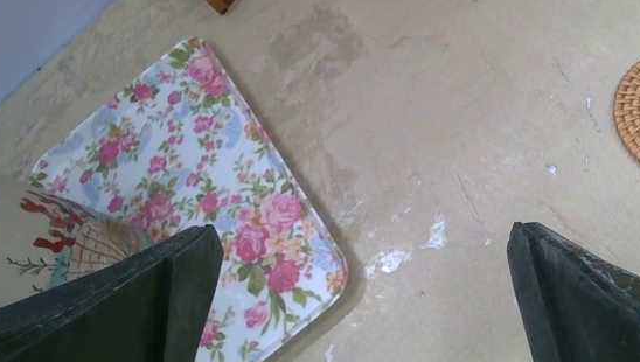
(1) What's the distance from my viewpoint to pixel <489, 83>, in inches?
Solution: 13.8 in
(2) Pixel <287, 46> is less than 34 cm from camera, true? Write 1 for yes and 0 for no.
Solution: 0
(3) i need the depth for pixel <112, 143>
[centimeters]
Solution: 49.7 cm
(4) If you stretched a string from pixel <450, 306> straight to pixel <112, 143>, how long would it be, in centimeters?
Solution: 34.8 cm
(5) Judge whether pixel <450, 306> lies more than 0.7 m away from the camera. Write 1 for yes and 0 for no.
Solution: 0
